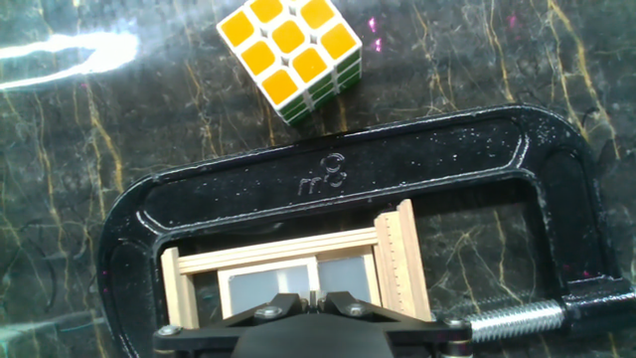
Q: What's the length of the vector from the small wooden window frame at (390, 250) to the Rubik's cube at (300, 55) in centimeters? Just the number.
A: 11.6
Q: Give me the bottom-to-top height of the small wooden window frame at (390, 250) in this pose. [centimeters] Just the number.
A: 2.4
